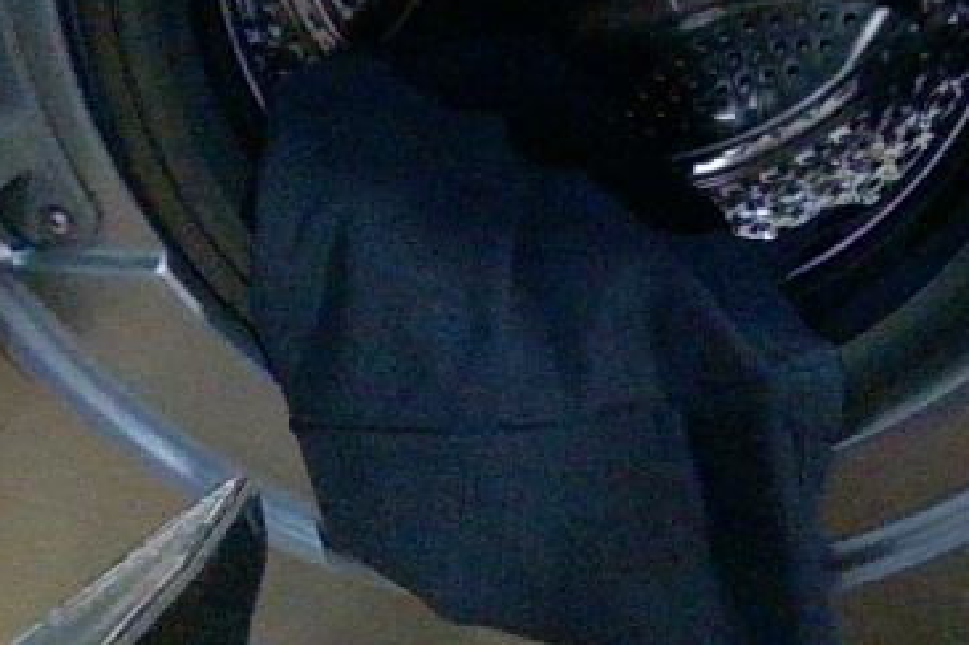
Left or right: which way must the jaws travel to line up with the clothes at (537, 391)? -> Left.
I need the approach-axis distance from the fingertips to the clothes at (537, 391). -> 28cm.
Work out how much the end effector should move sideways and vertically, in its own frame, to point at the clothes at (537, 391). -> 3cm to the left; 17cm down.
